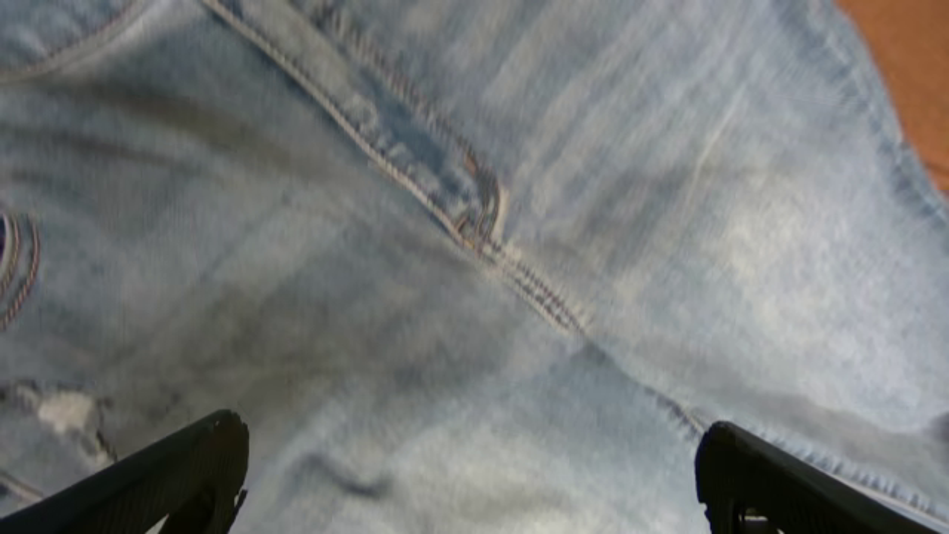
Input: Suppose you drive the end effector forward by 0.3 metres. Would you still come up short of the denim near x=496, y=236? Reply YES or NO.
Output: NO
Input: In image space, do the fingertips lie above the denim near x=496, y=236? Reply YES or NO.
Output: NO
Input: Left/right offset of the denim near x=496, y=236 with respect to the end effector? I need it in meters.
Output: 0.010 metres right
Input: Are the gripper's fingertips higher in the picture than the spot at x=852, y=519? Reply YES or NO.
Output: YES
